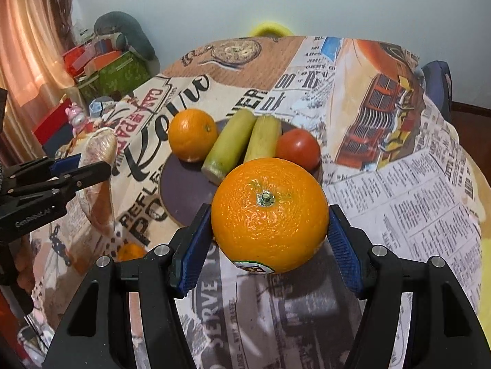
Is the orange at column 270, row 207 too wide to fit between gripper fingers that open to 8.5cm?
No
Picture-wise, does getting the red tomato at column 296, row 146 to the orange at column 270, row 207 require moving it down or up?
down
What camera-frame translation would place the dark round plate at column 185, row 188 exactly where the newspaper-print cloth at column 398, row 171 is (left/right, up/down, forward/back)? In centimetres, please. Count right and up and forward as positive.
(+25.3, +2.0, -1.8)
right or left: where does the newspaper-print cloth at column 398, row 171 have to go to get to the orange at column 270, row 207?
left
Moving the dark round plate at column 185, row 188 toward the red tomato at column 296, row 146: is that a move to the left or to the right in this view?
right
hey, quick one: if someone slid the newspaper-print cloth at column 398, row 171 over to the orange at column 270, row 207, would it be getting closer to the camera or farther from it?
closer
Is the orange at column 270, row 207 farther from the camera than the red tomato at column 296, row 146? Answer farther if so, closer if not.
closer
